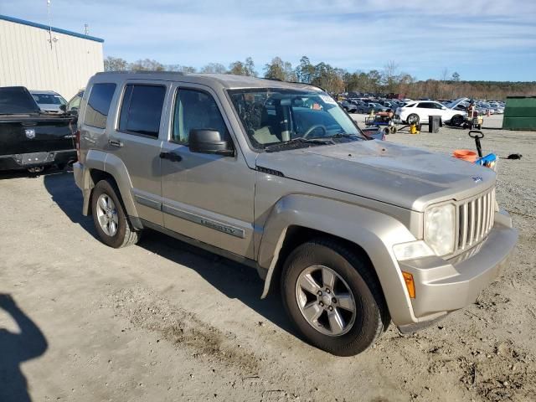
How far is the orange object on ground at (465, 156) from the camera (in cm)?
556.2
